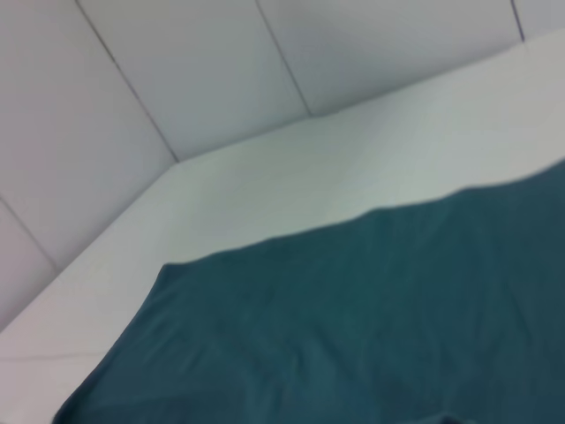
The shirt at 353,319 — depth?
[A] 26 in [B] 19 in
Answer: [B]
Which is closest to the camera between point 48,256 and the table at 353,177?
[A] the table at 353,177 [B] point 48,256
Answer: [A]
What's the camera's distance to point 516,196?
[A] 20 in [B] 10 in [C] 43 in [D] 91 in
Answer: [A]
Quick one: point 216,57 nearer the lens than point 397,185?
[A] Yes [B] No
Answer: [B]
